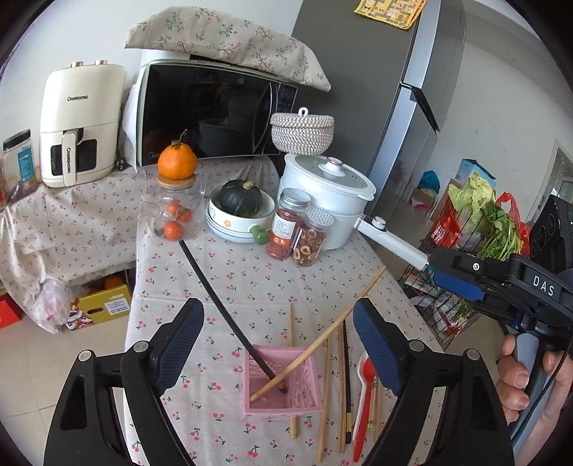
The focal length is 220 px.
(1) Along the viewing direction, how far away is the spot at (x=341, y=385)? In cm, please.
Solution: 28.2
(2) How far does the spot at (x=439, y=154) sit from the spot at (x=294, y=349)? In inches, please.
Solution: 121.4
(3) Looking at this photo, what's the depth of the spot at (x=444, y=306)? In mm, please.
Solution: 499
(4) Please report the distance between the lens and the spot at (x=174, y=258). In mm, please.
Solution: 402
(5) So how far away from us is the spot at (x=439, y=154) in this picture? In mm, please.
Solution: 2143
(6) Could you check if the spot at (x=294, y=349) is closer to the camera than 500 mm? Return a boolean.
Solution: true
